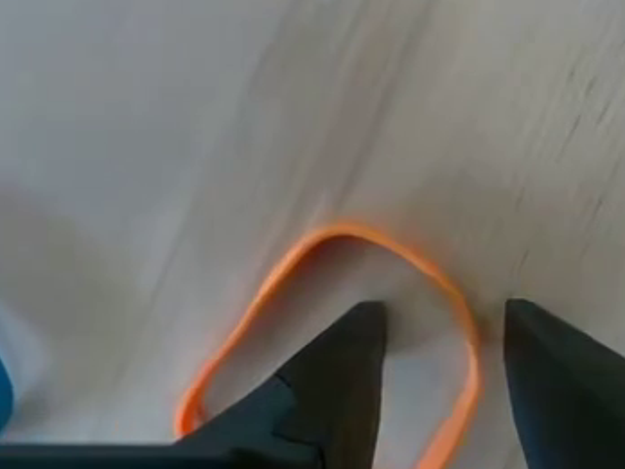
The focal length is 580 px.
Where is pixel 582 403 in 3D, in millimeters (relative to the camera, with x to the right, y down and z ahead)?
(33, 21, 68)

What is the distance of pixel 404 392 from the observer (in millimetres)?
105

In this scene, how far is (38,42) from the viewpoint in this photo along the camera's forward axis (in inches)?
3.73

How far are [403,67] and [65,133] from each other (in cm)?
5.5

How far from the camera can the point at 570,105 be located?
0.089 meters

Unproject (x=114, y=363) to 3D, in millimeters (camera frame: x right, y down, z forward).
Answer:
(-34, 23, 108)

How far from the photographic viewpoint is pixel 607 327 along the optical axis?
9.8 centimetres

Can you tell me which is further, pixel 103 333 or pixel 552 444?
pixel 103 333

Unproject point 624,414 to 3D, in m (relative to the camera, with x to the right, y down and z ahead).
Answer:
(0.034, 0.020, 0.060)

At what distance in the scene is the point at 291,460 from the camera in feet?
0.161

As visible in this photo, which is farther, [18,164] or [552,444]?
[18,164]

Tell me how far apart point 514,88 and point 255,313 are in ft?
0.186

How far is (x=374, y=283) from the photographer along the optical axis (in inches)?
3.93

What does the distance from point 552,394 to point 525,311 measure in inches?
0.78

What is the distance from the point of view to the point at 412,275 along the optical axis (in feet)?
0.324

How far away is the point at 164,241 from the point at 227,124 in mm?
22

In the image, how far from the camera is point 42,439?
114mm

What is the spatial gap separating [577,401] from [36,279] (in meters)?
0.088

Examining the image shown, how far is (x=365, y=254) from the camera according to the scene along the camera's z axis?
0.099 metres

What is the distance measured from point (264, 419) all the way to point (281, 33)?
58 millimetres
